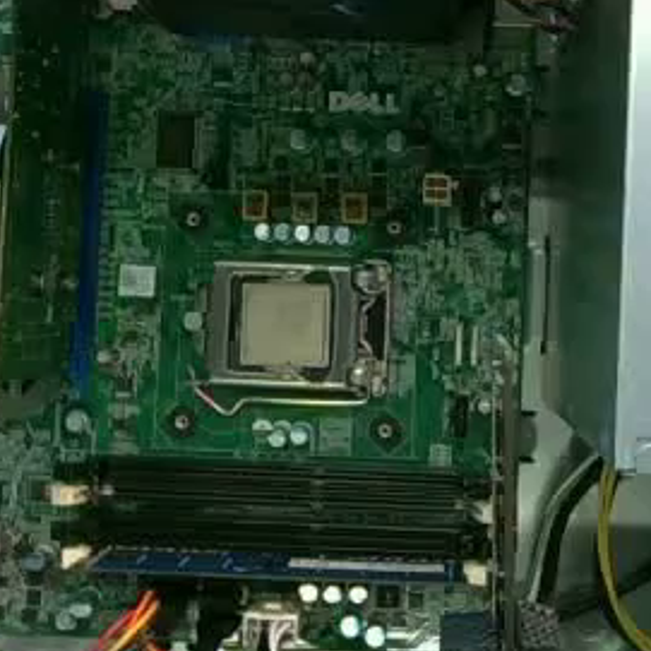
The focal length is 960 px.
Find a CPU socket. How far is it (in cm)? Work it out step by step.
Pixel: (291, 327)
Edge pixels: (210, 323), (388, 329)
Size in the image = √((388 - 210)² + (329 - 323)²) = 178 px
True size ≈ 6.5 cm
Depth = focal length × true size / size in the image = 960 × 6.5 / 178 = 35.1 cm
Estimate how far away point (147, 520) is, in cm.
34.3
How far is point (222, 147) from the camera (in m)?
0.355
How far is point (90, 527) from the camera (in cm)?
33.4
